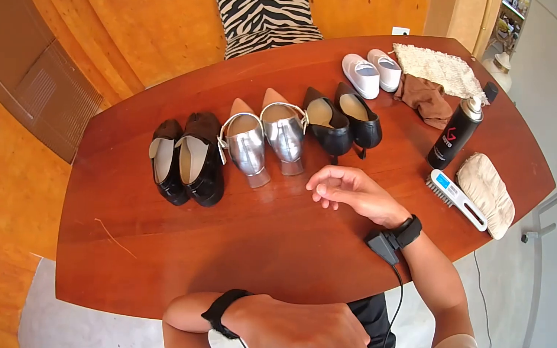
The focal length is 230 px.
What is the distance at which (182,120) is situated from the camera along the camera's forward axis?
591 mm

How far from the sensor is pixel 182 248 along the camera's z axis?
0.417 metres

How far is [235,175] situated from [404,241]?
35.3 cm

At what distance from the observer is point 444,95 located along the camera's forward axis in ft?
1.639

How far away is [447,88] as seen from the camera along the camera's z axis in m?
0.510

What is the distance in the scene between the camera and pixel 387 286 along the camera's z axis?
0.374m

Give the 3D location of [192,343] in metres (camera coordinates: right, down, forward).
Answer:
(-0.129, 0.261, 0.261)

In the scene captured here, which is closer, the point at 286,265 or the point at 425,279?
the point at 425,279

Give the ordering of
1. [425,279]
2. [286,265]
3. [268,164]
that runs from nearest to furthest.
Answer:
[425,279] → [286,265] → [268,164]

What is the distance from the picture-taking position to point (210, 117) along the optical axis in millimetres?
533

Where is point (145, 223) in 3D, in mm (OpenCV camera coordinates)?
(-309, 116, 460)

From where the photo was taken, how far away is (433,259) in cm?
28.5

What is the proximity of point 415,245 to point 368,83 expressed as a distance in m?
0.387

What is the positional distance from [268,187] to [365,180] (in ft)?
0.796

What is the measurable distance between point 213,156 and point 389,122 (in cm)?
41.3

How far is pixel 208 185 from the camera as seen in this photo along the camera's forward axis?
1.414ft

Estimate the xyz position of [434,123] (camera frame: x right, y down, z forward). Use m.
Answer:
(0.384, -0.123, 0.459)

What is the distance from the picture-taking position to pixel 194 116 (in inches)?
21.13

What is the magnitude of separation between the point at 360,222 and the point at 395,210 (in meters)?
0.102

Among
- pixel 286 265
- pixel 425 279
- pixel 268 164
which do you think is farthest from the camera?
pixel 268 164

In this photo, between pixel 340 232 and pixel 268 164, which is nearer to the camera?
pixel 340 232

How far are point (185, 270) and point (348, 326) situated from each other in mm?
356

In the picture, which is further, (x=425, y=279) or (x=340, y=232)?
(x=340, y=232)
